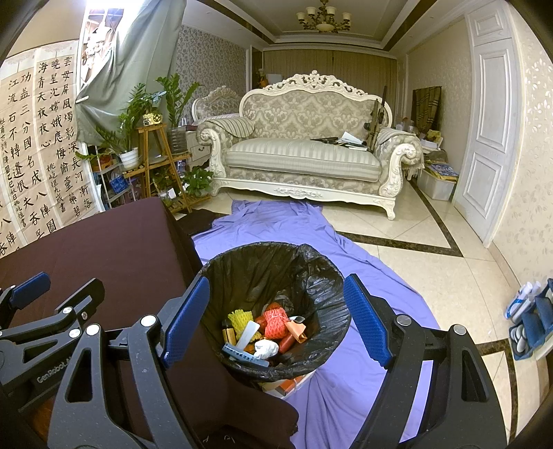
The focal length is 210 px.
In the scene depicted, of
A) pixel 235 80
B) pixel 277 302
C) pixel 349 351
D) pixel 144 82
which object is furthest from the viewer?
pixel 235 80

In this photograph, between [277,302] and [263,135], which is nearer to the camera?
[277,302]

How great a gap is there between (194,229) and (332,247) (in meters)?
0.96

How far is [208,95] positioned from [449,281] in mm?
3849

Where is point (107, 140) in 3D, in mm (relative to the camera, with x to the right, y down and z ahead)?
(-1187, -585, 1051)

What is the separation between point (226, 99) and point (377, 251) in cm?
354.7

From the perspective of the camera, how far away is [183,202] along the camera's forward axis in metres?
1.66

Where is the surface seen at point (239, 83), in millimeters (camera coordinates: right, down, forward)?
(-821, -3008, 3811)

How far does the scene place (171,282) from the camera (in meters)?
0.25

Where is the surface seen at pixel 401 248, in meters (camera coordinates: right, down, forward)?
(0.839, 0.162, 1.271)

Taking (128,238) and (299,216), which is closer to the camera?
(128,238)

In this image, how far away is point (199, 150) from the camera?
259.1 centimetres

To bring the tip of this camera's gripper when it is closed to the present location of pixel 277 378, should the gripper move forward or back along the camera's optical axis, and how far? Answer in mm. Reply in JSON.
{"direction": "forward", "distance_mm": 78}

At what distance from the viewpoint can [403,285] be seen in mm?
991

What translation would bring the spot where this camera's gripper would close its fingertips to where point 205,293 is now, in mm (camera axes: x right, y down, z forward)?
(-39, 0, -25)

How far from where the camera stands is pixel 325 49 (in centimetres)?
398.2

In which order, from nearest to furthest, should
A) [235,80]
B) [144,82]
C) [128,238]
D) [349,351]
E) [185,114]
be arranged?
[128,238], [349,351], [144,82], [185,114], [235,80]

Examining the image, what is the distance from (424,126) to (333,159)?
224.0 centimetres

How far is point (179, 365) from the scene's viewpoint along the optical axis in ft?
0.52

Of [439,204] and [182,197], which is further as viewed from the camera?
[439,204]

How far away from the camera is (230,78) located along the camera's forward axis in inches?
136.85

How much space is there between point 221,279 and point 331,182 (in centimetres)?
135.9

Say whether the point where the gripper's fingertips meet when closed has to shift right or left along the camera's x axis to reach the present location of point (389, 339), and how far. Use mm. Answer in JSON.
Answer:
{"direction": "right", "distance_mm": 40}

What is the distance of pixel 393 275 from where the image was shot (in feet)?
3.49

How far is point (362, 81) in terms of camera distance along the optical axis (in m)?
4.08

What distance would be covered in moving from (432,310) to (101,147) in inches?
90.90

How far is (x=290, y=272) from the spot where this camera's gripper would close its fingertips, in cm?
32.0
